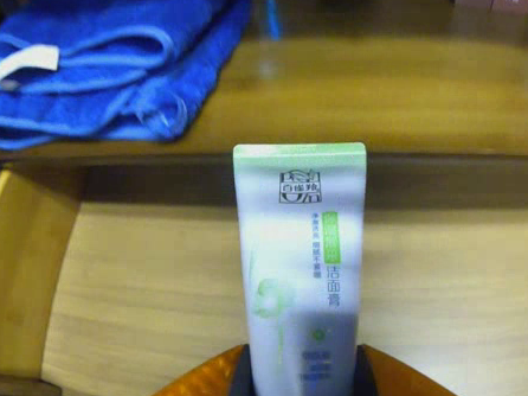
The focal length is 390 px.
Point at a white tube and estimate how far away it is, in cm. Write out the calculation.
Location: (300, 181)
Opposite edges: (246, 308), (358, 308)
Apparent size = 358 - 246 = 112 px
Physical size ~ 3.6 cm
Depth = focal length * physical size / apparent size = 390 * 3.6 / 112 = 12.5 cm
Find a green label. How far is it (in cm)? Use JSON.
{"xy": [330, 217], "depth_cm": 11.8}
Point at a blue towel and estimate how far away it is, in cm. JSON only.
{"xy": [132, 99], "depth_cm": 20.1}
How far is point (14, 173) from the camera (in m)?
0.24
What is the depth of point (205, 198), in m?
0.32
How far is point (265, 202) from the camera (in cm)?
11.7
